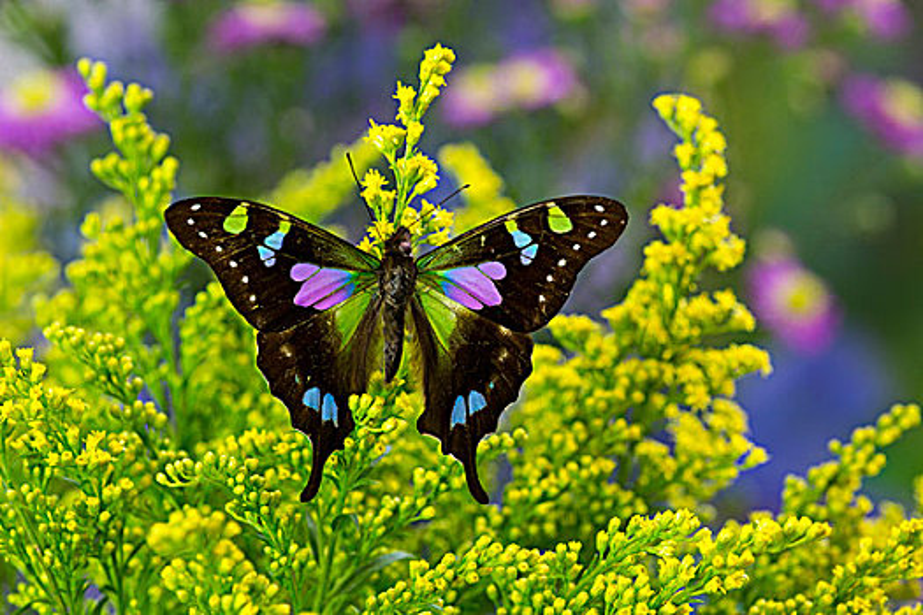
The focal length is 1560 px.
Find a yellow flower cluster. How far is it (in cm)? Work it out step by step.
Position in the image: (640, 378)
Edges: (577, 536), (714, 122)
Size in the image = √((714 - 577)² + (536 - 122)²) = 436 px
Real size ≈ 7.5 cm
Depth = focal length · real size / size in the image = 1560 · 7.5 / 436 = 26.8 cm
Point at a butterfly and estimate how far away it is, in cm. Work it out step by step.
Position in the image: (394, 299)
Edges: (232, 303), (556, 310)
Size in the image = √((556 - 232)² + (310 - 303)²) = 324 px
Real size ≈ 5.2 cm
Depth = focal length · real size / size in the image = 1560 · 5.2 / 324 = 25.0 cm
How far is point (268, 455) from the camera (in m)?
0.247
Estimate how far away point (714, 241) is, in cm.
26.1
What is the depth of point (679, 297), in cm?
26.7
